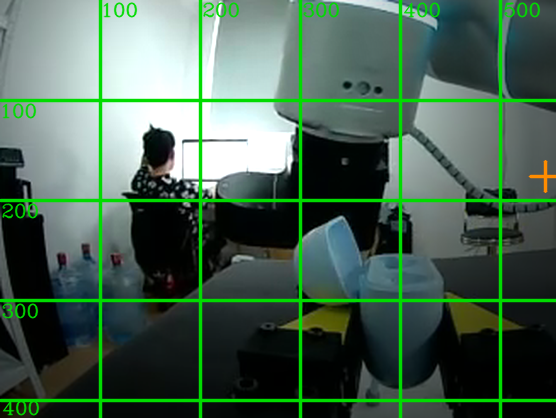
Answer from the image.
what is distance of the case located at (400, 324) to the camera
0.10 metres
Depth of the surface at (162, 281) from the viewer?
2.07 metres
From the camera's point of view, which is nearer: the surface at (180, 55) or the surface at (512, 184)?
the surface at (512, 184)
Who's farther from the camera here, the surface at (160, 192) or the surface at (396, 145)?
the surface at (396, 145)
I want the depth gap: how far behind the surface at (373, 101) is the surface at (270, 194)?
0.07 metres
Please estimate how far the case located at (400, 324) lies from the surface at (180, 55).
3.36 metres
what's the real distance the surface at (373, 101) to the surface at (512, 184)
2.88 metres
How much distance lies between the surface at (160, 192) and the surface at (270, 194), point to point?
1.86 metres
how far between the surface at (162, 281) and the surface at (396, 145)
1.97 metres
